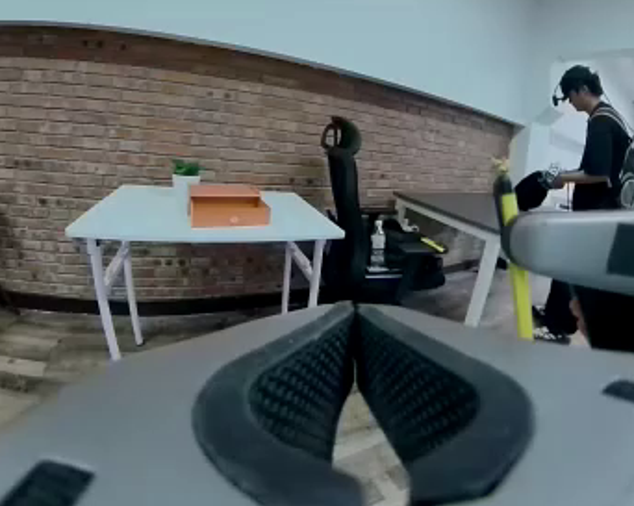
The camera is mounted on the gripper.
Pixel column 549, row 45 or pixel column 182, row 130: which one is farther away from the camera?
pixel column 549, row 45
Checking: how far is pixel column 469, row 164 from my camera right now? [feet]
6.8 ft
If you stretched a string from pixel column 542, row 47 straight to pixel column 469, row 164, how long would it be? [feet]
4.9 ft
hey which is further back, pixel column 542, row 47 or pixel column 577, row 123
pixel column 577, row 123
